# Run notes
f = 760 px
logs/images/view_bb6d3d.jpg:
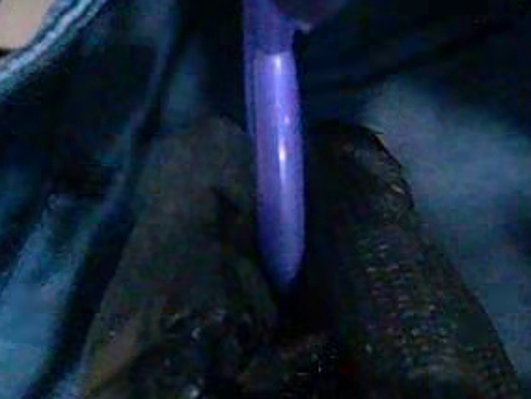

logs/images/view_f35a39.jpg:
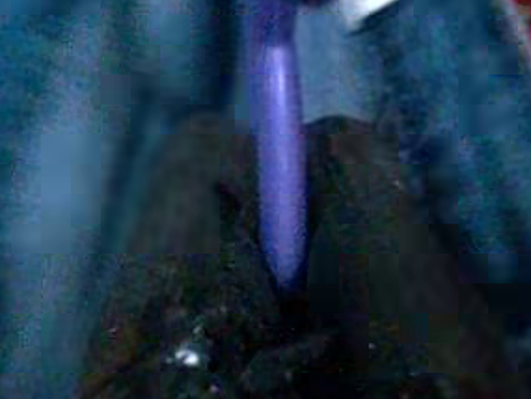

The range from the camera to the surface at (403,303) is 66 millimetres.
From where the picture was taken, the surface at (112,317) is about 68 millimetres away.
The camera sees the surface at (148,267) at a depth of 69 millimetres.
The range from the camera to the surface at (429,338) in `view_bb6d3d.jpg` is 60 millimetres.
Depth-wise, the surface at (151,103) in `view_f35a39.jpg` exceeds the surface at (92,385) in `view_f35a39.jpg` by 158 millimetres.
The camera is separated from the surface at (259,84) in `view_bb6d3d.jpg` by 73 millimetres.
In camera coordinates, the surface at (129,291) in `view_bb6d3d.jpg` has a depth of 67 millimetres.
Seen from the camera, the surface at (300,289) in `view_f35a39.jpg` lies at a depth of 76 millimetres.
